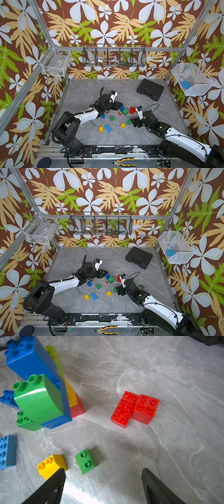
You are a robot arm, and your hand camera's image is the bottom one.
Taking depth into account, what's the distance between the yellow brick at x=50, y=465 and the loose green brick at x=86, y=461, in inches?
2.5 in

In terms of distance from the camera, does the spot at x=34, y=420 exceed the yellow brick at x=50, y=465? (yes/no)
no

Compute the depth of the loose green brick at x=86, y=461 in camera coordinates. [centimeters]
14.9 cm

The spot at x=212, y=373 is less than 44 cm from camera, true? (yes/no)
yes

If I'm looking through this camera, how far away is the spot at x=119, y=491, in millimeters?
158 mm

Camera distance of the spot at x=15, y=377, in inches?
10.7 in

